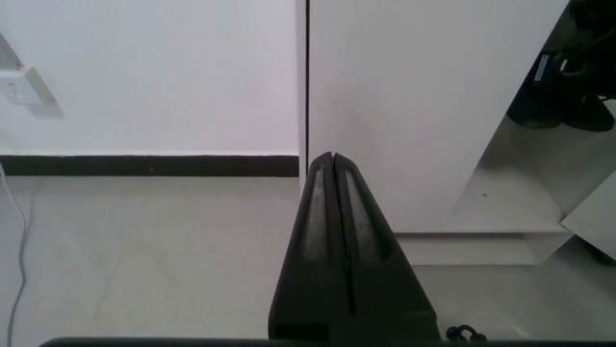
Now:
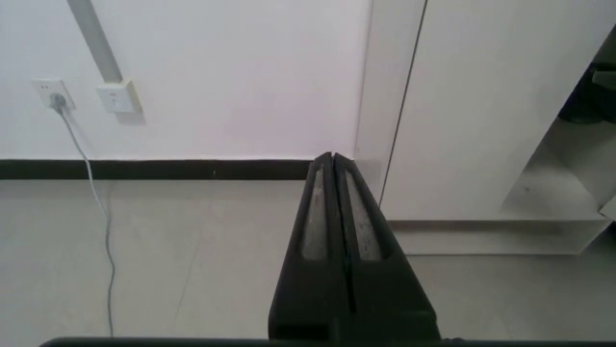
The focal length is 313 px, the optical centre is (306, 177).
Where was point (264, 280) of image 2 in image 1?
[187, 293]
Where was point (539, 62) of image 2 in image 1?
[470, 56]
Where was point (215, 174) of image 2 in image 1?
[148, 171]
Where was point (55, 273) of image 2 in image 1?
out of view
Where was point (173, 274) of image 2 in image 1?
[89, 285]
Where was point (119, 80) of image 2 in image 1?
[17, 67]
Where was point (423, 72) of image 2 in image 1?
[319, 70]
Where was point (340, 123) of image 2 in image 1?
[279, 117]
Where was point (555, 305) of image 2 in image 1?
[506, 323]
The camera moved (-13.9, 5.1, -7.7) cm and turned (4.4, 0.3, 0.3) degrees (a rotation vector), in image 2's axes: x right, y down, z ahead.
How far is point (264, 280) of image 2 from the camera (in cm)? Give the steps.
Same point in image 1: (187, 293)
Lens distortion: small
With the camera's turn undone = (187, 293) rotated by (-4.4, -0.3, -0.3) degrees = (182, 322)
Shift in x = 182 - 264 = -82 px
Pixels from centre = 182 - 306 = -124 px
Depth = (focal length × move right - pixels from centre × move ahead) / shift = (313 × (-13.9) - (-124) × (-7.7)) / (-82) = (-4350.7 - 954.8) / (-82) = -5305.5 / (-82) = 64.7 cm
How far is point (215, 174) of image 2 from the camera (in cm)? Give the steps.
Same point in image 1: (148, 171)
Lens distortion: small
With the camera's turn undone = (148, 171) rotated by (-4.4, -0.3, -0.3) degrees = (146, 196)
Shift in x = 146 - 215 = -69 px
Pixels from centre = 146 - 306 = -160 px
Depth = (focal length × move right - pixels from centre × move ahead) / shift = (313 × (-13.9) - (-160) × (-7.7)) / (-69) = (-4350.7 - 1232) / (-69) = -5582.7 / (-69) = 80.9 cm
